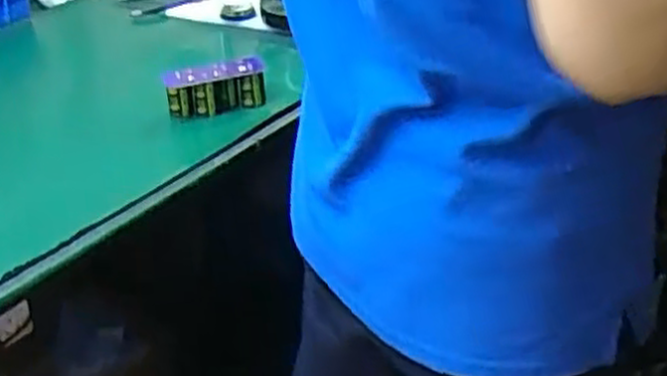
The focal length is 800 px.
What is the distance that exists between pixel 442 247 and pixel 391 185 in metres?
0.061

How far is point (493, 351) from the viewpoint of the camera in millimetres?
616

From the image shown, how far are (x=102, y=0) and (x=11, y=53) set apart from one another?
269 millimetres

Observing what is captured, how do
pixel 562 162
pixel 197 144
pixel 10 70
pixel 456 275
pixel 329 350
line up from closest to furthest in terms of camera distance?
pixel 562 162
pixel 456 275
pixel 329 350
pixel 197 144
pixel 10 70

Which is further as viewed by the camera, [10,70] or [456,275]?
[10,70]

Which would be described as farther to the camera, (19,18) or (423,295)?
(19,18)

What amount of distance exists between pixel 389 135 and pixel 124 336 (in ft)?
3.222

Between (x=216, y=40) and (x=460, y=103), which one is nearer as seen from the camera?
(x=460, y=103)

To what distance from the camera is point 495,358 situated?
61.7cm

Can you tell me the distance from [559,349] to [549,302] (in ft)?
0.140

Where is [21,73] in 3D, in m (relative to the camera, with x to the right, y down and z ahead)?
(-0.543, -0.200, 1.363)

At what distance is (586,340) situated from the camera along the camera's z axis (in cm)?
60.8

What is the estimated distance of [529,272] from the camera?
0.586 meters

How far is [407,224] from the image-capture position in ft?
2.044

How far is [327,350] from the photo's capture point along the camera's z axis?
0.897 meters

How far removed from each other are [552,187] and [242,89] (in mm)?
632

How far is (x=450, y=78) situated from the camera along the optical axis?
21.23 inches

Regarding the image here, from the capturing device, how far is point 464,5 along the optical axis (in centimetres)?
52.0

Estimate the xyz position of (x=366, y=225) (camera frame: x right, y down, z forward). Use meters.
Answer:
(0.027, 0.031, 0.661)

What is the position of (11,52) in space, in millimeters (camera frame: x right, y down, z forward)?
(-570, -241, 1386)

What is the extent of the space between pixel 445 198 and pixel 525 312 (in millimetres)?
107

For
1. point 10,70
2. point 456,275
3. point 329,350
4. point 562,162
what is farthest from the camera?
point 10,70

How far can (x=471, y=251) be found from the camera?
1.941ft
